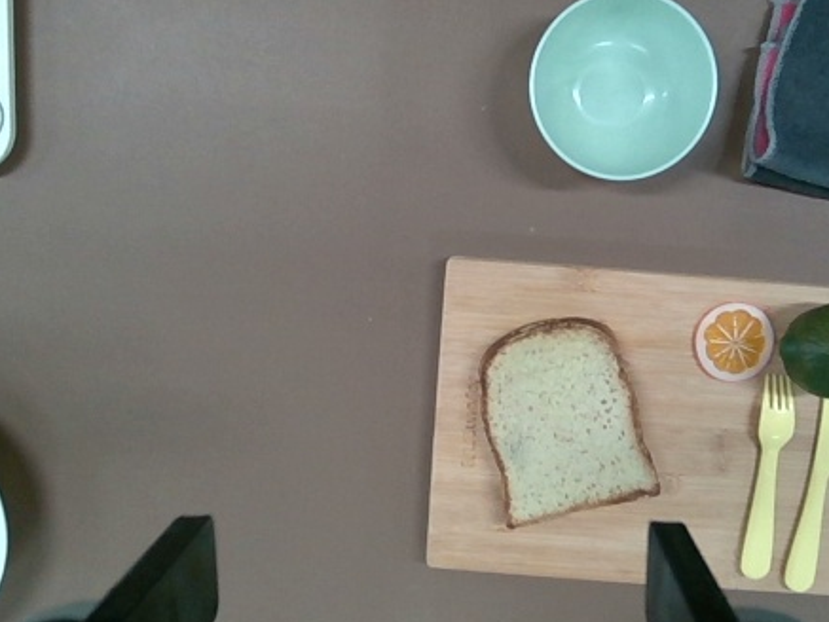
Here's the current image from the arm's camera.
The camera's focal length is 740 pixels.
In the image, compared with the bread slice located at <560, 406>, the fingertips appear lower.
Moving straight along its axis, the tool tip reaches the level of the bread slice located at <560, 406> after 349 millimeters.
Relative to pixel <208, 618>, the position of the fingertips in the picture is higher.
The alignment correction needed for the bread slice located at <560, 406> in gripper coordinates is 66 millimeters to the right and 76 millimeters down.
